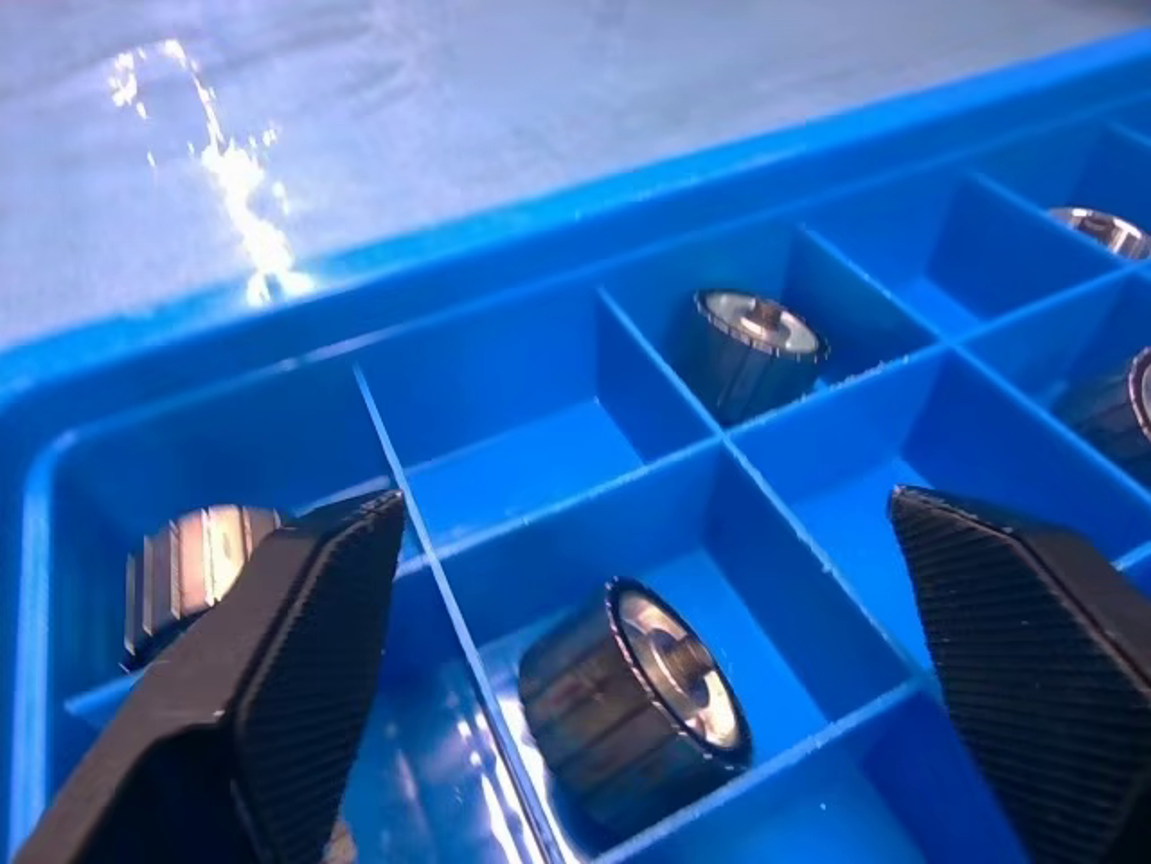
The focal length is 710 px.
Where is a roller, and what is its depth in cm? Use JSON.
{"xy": [628, 693], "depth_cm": 11.2}
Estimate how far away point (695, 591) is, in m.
0.154
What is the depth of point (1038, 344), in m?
0.166
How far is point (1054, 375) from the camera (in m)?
0.179
